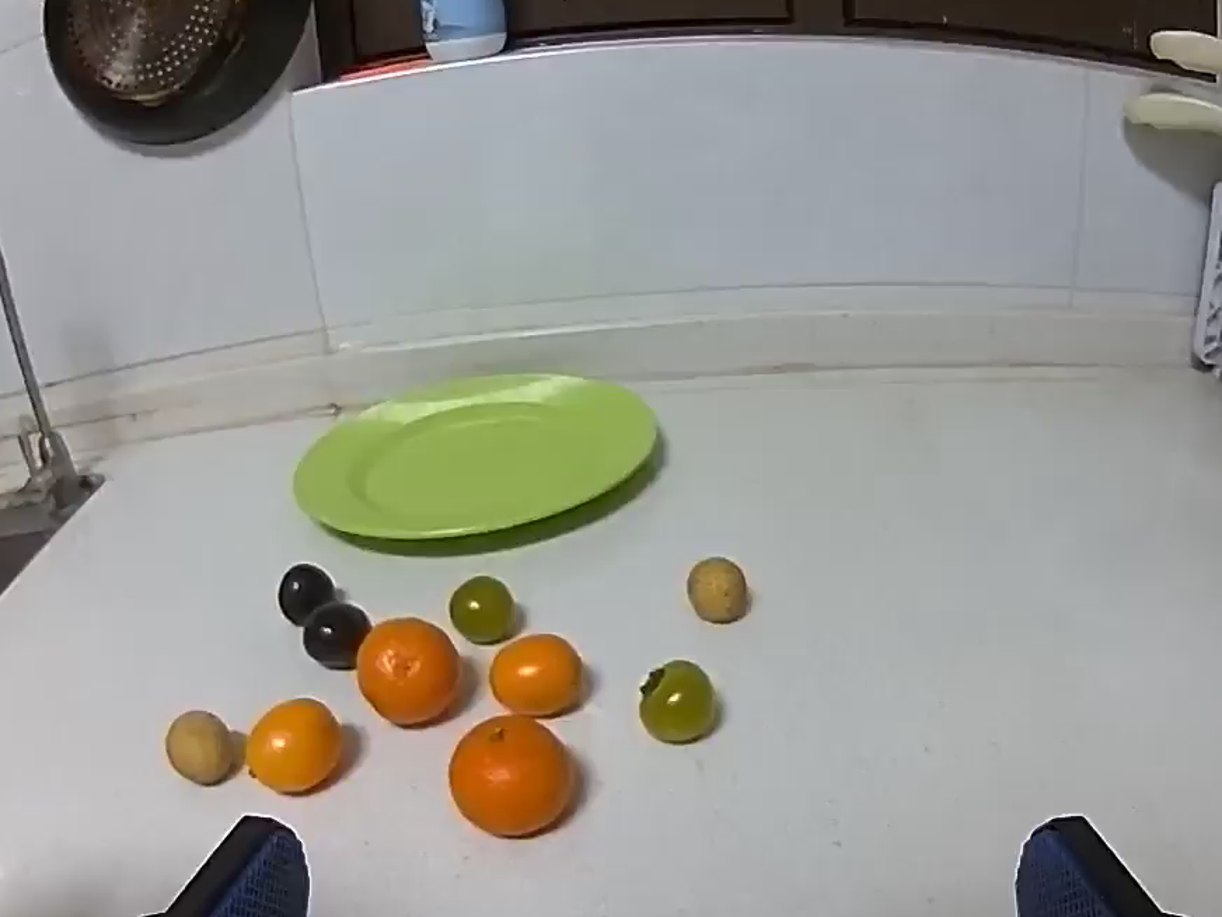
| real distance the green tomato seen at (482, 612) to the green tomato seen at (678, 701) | 10 centimetres |
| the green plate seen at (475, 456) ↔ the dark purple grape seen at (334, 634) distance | 20 centimetres |
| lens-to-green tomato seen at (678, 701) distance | 30 centimetres |
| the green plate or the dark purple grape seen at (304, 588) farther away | the green plate |
